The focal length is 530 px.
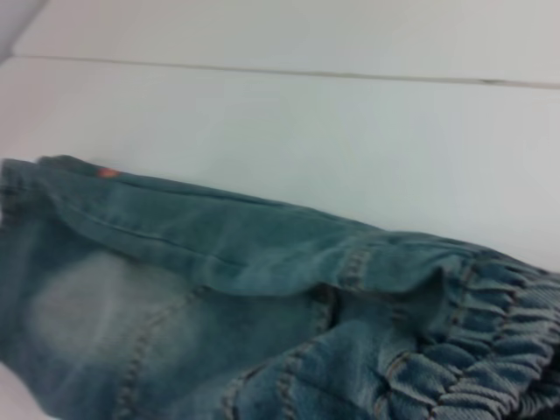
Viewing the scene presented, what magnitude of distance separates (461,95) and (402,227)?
4.22 inches

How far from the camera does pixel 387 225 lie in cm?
33.9

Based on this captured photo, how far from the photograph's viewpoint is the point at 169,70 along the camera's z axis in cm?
56.8

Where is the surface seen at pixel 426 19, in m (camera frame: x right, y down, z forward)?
(0.112, -0.153, 0.426)

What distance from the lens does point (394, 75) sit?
40.9cm

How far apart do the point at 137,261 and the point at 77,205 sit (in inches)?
3.50

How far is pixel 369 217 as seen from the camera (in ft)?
1.14

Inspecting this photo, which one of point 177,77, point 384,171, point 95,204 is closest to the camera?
point 384,171

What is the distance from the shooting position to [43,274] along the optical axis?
439 mm

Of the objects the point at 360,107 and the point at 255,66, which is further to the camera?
the point at 255,66

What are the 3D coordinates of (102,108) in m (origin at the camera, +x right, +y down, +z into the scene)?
(-0.204, -0.115, 0.593)

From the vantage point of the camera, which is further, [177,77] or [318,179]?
[177,77]

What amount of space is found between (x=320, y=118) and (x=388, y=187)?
0.317 ft

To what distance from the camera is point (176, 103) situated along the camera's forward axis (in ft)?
1.74

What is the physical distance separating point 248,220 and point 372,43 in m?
0.19

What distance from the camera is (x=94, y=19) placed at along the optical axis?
0.73 m

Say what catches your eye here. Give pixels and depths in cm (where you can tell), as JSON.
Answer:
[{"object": "shorts", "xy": [220, 263], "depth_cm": 36.9}, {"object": "puckered waist", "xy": [490, 342]}]

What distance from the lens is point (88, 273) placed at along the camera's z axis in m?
0.42
